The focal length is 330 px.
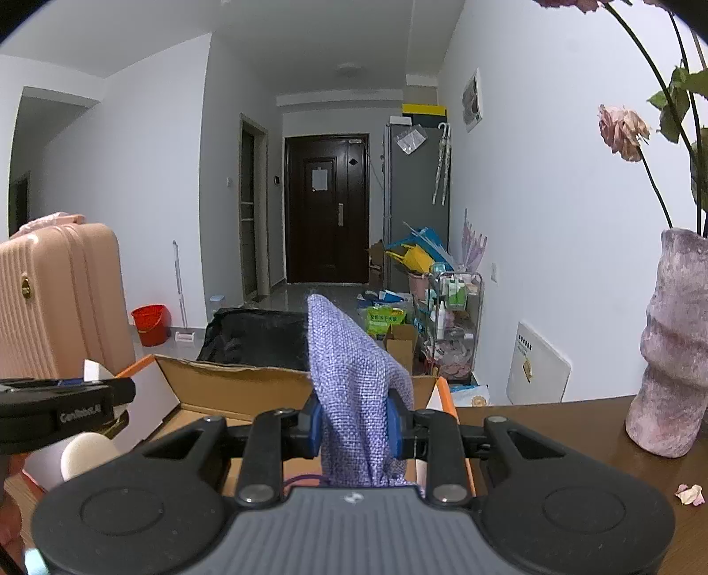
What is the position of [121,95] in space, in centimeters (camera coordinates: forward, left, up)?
(194.0, 218.6, 209.8)

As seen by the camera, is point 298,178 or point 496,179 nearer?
point 496,179

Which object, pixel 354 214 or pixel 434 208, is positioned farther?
pixel 354 214

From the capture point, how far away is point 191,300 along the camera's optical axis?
252.5 centimetres

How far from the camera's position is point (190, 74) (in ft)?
6.266

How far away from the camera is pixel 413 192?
259.7cm

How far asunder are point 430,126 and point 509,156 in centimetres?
153.8

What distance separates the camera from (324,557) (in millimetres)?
40

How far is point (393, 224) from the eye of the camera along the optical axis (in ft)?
8.801

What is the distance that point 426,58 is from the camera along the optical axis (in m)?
2.348

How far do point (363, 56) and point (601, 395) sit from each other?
11.568 ft

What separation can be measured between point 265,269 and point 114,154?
2249 millimetres

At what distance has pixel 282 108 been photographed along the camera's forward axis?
3774 millimetres

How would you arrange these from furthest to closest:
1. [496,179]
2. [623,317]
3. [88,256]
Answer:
[496,179] > [623,317] > [88,256]

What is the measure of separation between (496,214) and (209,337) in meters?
1.401

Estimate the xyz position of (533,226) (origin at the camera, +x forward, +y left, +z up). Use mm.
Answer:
(1058, -663, 345)

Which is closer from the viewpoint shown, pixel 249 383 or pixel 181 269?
pixel 249 383

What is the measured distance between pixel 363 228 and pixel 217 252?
2.288m

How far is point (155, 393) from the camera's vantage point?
1.053 feet

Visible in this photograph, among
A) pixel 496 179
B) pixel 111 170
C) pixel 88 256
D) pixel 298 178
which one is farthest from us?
pixel 298 178

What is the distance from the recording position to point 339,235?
4.478m

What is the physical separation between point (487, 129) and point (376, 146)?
9.603 feet

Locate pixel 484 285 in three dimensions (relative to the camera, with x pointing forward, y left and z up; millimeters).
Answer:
(1705, -711, 187)
